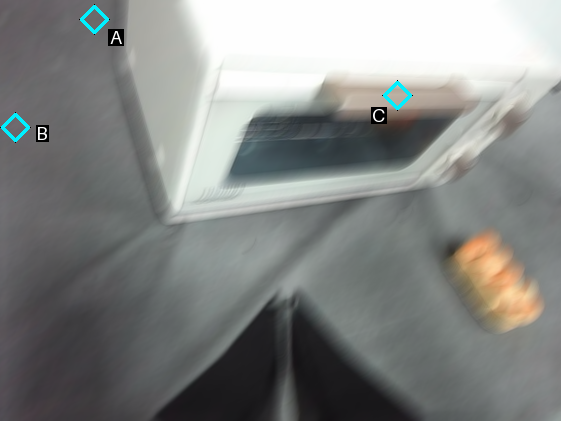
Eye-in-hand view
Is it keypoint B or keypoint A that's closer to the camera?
Keypoint B is nearer.
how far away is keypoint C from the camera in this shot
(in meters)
Keypoint C sits about 0.286 m away.
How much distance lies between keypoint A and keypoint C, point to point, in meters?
Just about 0.409 m.
